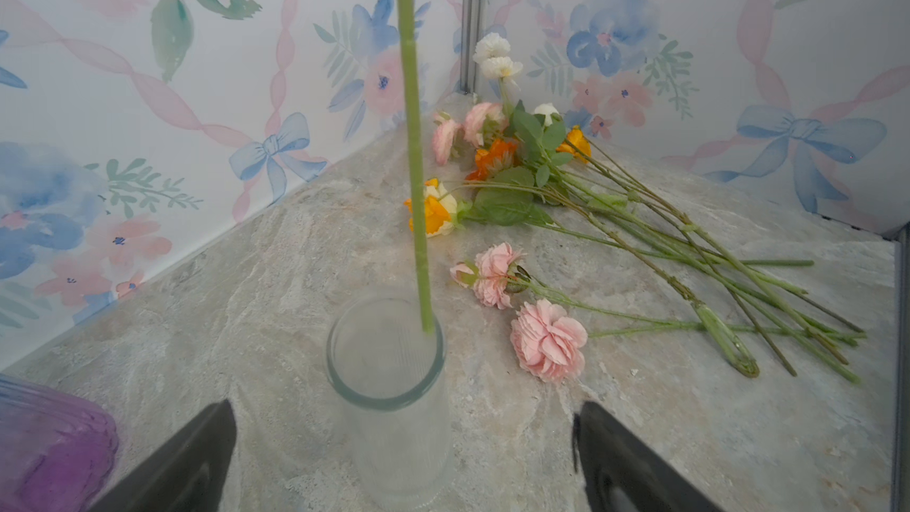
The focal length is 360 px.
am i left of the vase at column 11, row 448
No.
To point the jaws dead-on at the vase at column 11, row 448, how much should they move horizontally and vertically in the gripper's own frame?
Left 30.1 centimeters, then down 18.5 centimeters.
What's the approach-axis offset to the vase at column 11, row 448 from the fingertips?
About 11.3 centimeters.
